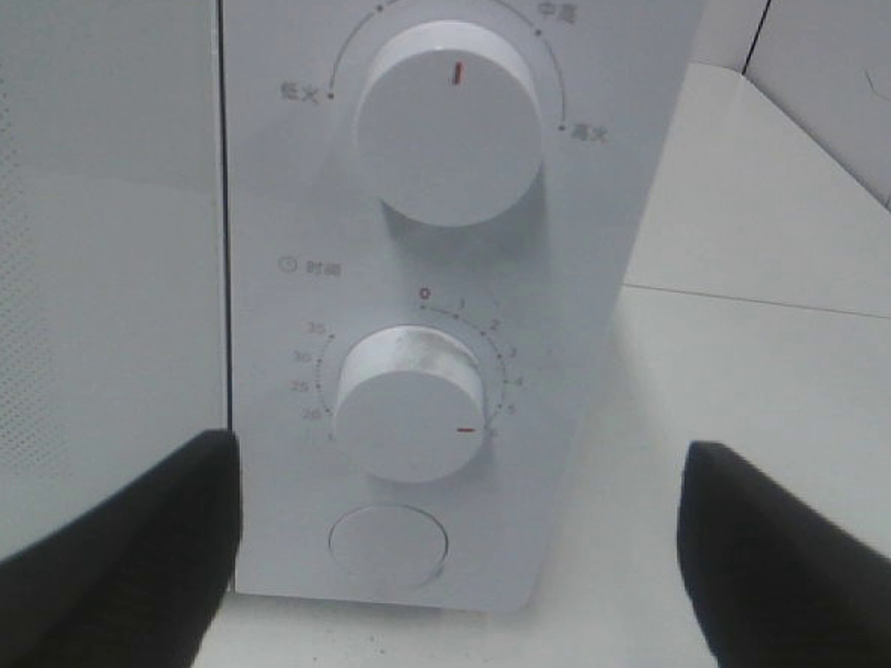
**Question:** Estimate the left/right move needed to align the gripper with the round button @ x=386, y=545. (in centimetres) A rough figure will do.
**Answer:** 2 centimetres to the left

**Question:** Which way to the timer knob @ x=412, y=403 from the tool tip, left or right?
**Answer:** left

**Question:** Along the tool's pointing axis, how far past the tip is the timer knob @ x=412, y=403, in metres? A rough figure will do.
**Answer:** ~0.05 metres

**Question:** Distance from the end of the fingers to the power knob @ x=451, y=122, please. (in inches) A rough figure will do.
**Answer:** ~3 inches

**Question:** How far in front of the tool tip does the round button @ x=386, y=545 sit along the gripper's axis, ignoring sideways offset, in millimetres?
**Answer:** ~79 millimetres

